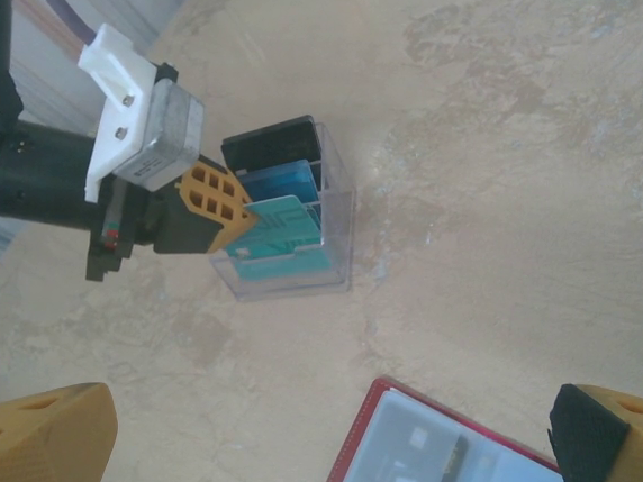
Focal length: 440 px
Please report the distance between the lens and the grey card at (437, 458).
About 25.2 centimeters
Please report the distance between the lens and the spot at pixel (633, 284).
About 25.4 centimeters
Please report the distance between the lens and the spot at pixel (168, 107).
About 21.0 centimeters
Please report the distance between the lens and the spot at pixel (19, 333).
About 50.9 centimeters
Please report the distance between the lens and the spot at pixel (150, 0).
About 74.6 centimeters
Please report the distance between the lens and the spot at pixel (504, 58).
About 37.6 centimeters
